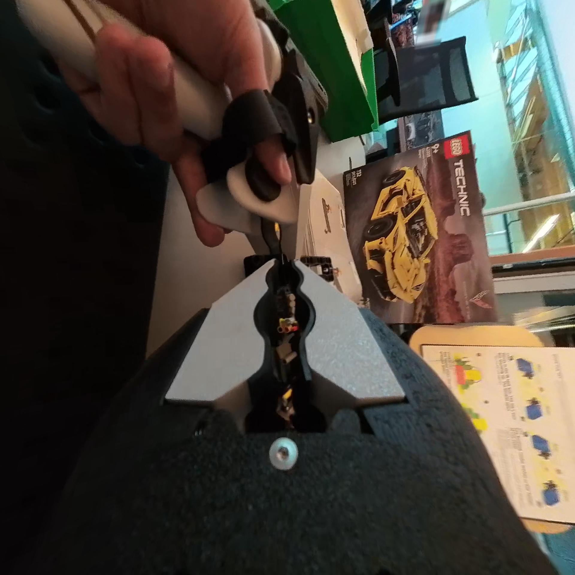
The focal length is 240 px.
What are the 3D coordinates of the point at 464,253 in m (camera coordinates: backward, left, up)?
(-0.466, -0.341, 0.066)

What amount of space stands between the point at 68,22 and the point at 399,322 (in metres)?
0.557

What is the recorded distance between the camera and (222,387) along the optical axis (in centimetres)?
6.7

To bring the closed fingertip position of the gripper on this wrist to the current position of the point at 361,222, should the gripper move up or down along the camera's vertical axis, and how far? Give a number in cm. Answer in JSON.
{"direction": "up", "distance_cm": 14.0}

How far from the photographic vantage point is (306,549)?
38 millimetres

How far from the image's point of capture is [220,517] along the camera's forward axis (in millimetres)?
41

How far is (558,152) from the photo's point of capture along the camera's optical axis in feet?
10.760

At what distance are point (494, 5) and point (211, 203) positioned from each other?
6.617 meters

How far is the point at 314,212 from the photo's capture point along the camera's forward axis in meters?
0.442

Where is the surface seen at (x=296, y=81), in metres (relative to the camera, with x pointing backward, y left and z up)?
(-0.136, -0.005, 0.116)

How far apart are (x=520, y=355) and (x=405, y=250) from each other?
11.42 inches

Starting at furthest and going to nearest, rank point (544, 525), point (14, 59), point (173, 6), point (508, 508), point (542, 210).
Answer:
1. point (542, 210)
2. point (544, 525)
3. point (14, 59)
4. point (173, 6)
5. point (508, 508)

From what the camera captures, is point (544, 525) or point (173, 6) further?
point (544, 525)

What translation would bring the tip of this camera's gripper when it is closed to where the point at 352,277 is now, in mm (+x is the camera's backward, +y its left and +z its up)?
(-367, -140, 7)

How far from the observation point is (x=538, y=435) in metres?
0.431

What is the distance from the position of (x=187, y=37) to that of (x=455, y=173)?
552 millimetres

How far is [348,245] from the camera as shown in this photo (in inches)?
22.19

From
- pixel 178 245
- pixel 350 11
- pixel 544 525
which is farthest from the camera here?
pixel 350 11

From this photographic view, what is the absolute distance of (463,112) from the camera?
3773mm

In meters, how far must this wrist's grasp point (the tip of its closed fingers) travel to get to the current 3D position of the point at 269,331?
0.135

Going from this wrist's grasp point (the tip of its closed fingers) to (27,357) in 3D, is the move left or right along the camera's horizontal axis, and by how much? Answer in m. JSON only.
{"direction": "left", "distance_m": 0.120}

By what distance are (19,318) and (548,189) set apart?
504.0 centimetres

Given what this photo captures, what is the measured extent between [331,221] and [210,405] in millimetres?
490

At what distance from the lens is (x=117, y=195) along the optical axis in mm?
152

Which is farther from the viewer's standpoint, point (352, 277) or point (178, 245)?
point (352, 277)

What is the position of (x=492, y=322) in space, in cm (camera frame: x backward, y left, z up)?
(-45.1, -38.2, -6.6)
